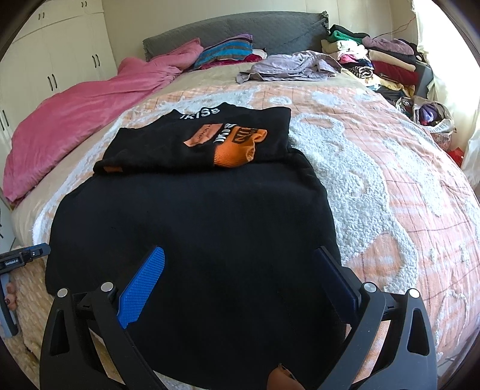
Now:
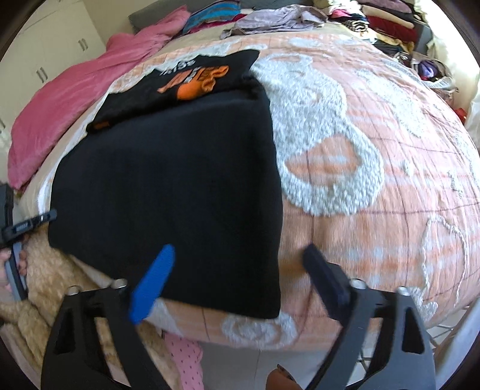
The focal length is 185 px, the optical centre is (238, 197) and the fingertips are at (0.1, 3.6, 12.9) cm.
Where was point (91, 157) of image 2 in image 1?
[105, 215]
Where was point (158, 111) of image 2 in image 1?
[188, 174]
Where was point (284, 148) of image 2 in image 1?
[343, 250]
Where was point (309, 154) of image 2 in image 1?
[364, 256]
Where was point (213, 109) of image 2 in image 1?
[268, 196]
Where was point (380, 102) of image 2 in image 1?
[411, 183]
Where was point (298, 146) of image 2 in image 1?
[355, 248]
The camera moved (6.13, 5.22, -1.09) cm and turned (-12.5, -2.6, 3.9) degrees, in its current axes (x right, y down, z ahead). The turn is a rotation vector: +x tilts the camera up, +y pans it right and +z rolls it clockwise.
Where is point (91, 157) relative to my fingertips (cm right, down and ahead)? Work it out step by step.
In image 1: (105, 215)
Lens distortion: too large to triangulate
Depth ≈ 21.4 cm
Right of the camera ≈ -22.7 cm
Down from the camera ≈ -6.1 cm
From the fingertips = (right, down, depth) - fingertips = (-22.7, -6.1, 21.4) - (0.1, 3.6, 12.9) = (-22.8, -9.7, 8.5) cm
Is that point where the fingertips would close? no
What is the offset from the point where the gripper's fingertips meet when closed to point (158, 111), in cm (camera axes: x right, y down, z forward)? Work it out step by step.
In image 1: (188, 174)
Lens distortion: too large to triangulate
Depth ≈ 23.2 cm
Right of the camera ≈ -11.7 cm
Down from the camera ≈ -12.5 cm
From the fingertips = (right, down, depth) - fingertips = (-11.7, -12.5, 23.2) - (0.1, 3.6, 12.9) = (-11.8, -16.1, 10.3) cm
Is that point where the fingertips would close? no
